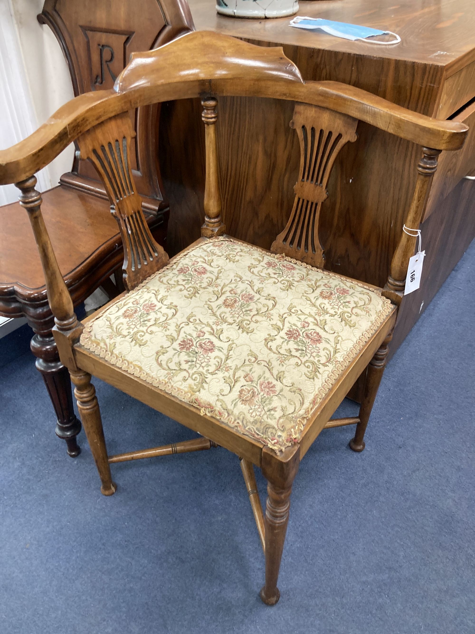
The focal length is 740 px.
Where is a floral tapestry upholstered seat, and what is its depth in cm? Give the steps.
Pixel: (240, 336)
Opposite edges: (85, 328), (367, 338)
Apparent size = √((367 - 85)² + (338 - 328)²) = 282 px
Actual size ≈ 50.5 cm
Distance = focal length · actual size / apparent size = 740 · 50.5 / 282 = 132.5 cm
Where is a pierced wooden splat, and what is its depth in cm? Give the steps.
Pixel: (123, 196)
Opposite edges: (104, 122), (145, 278)
Apparent size = √((145 - 104)² + (278 - 122)²) = 161 px
Actual size ≈ 30.0 cm
Distance = focal length · actual size / apparent size = 740 · 30.0 / 161 = 137.9 cm
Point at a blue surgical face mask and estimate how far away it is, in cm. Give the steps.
Pixel: (342, 30)
Opposite edges: (291, 21), (400, 40)
Apparent size = √((400 - 291)² + (40 - 21)²) = 111 px
Actual size ≈ 22.6 cm
Distance = focal length · actual size / apparent size = 740 · 22.6 / 111 = 150.7 cm
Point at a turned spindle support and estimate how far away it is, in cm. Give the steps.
Pixel: (51, 277)
Opposite edges: (26, 178), (74, 368)
Apparent size = √((74 - 26)² + (368 - 178)²) = 196 px
Actual size ≈ 34.0 cm
Distance = focal length · actual size / apparent size = 740 · 34.0 / 196 = 128.4 cm
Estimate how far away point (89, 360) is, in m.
1.330
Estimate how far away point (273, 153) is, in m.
1.594
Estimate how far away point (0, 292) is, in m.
1.440
